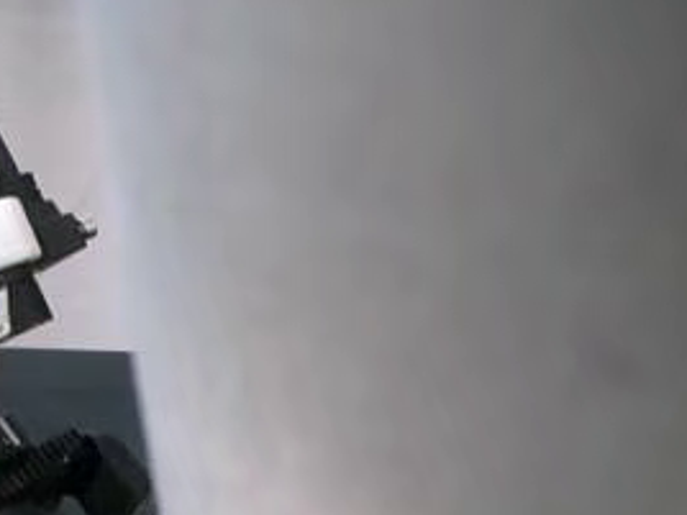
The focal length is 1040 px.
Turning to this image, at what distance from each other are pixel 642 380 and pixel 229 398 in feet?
0.08

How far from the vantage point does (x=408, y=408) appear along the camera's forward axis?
54 mm

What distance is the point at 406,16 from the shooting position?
47mm

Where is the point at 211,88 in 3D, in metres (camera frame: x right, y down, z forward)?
(-0.007, -0.008, 0.053)

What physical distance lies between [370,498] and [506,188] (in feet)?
0.06

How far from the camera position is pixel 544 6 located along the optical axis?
1.76 inches

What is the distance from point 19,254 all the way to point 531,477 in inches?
7.48

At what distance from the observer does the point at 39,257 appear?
9.05 inches

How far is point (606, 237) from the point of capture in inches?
1.86

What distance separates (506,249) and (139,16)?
22 mm

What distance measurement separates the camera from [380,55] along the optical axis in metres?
0.05

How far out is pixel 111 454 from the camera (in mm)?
268

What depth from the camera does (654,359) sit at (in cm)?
4.9

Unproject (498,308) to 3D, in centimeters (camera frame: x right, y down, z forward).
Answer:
(0.7, 0.2, 5.0)

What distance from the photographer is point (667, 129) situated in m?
0.04

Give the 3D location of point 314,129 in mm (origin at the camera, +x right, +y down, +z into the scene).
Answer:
(-1, -6, 50)
